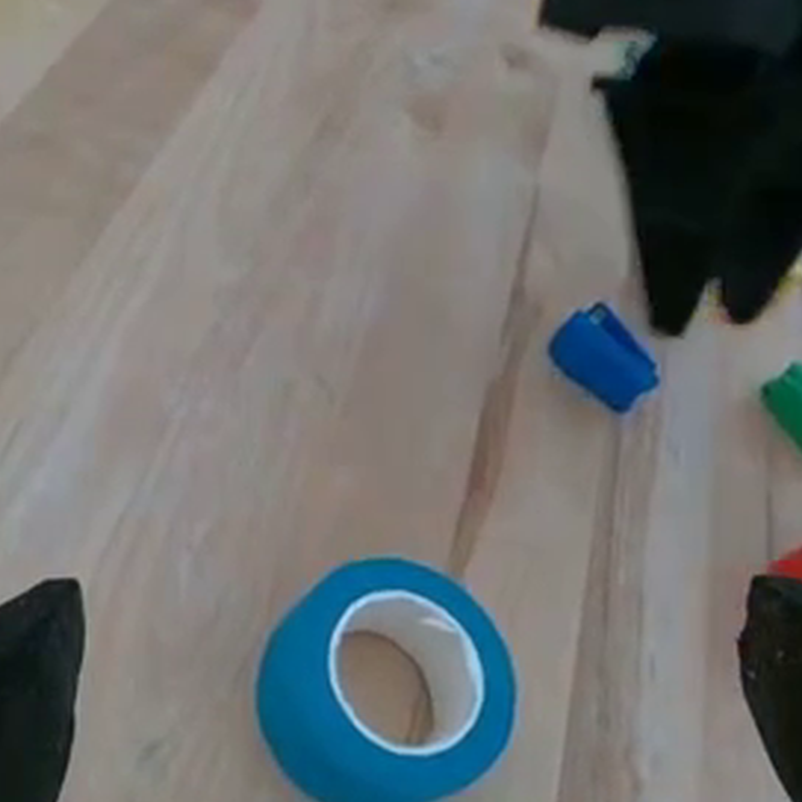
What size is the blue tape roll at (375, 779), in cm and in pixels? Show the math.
Actual size ≈ 6.5 cm
Edges: (296, 782), (476, 602)
Apparent size = √((476 - 296)² + (782 - 602)²) = 255 px
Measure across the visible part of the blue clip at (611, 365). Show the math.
Actual size ≈ 3.8 cm
Edges: (566, 320), (641, 395)
Apparent size = √((641 - 566)² + (395 - 320)²) = 106 px
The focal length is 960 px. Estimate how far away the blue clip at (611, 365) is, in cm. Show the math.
Distance from the camera = focal length · actual size / apparent size = 960 · 3.8 / 106 = 34.4 cm
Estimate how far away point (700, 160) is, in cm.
26.8
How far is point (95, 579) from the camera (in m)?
0.24
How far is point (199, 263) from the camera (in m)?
0.31
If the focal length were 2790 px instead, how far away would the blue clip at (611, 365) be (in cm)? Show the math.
Distance from the camera = focal length · actual size / apparent size = 2790 · 3.8 / 106 = 100.0 cm
